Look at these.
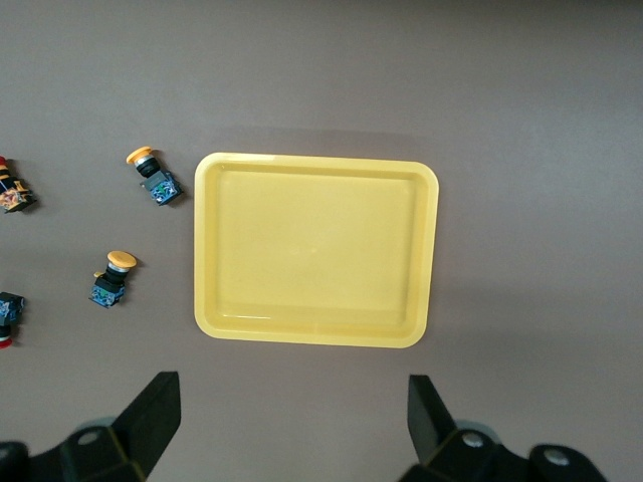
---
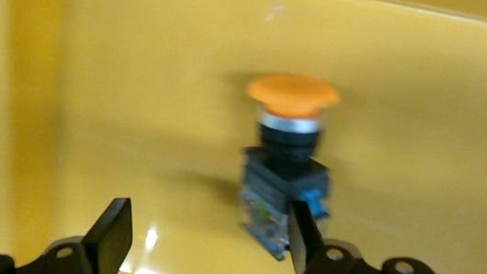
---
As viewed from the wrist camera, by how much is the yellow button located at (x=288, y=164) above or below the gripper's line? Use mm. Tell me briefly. Around 24mm up, I think.
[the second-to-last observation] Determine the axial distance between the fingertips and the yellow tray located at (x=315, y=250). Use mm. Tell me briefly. 408mm from the fingertips.
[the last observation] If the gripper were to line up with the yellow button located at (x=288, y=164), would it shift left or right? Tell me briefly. Looks like right.
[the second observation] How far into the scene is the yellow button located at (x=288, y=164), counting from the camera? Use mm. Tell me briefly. Roughly 163mm from the viewpoint.
